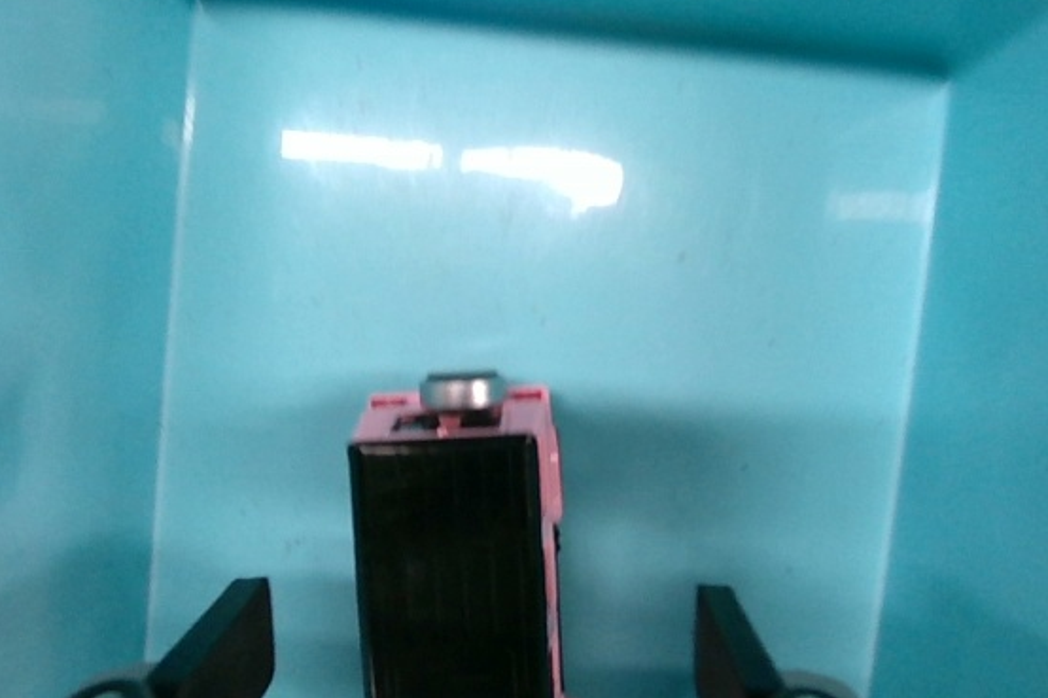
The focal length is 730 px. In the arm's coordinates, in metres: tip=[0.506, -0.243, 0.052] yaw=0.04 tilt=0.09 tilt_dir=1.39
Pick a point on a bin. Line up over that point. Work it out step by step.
Bin: at (750, 165)
Going straight down, the gripper lands at: (489, 604)
Offset right in the picture ≈ 0.075 m
Offset up in the picture ≈ 0.107 m
Picture right, in the arm's axes = (cos(yaw), sin(yaw)) = (cos(0.04), sin(0.04)) = (0.999, 0.040)
Picture up, in the arm's axes = (-sin(yaw), cos(yaw)) = (-0.040, 0.999)
Move = offset right × picture right + offset up × picture up = 0.075 × (0.999, 0.040) + 0.107 × (-0.040, 0.999) = (0.071, 0.110) m
Goal = tip + move = (0.506, -0.243) + (0.071, 0.110) = (0.577, -0.133) m
Length of the move = √(0.071² + 0.110²) = 0.131 m
Already lined up (within 0.02 m)? 0.131 ≥ 0.02, so no
